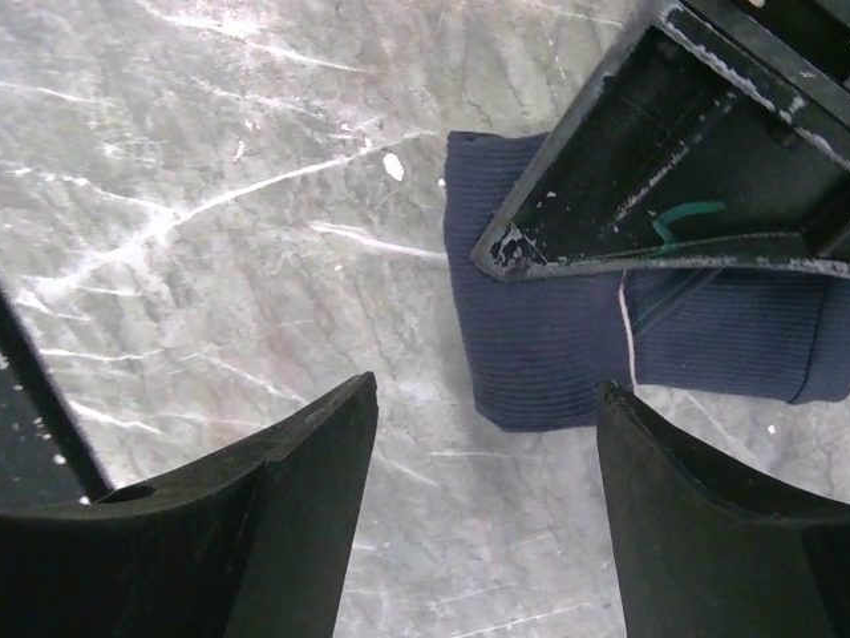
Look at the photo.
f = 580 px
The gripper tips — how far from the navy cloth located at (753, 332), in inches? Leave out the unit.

3.9

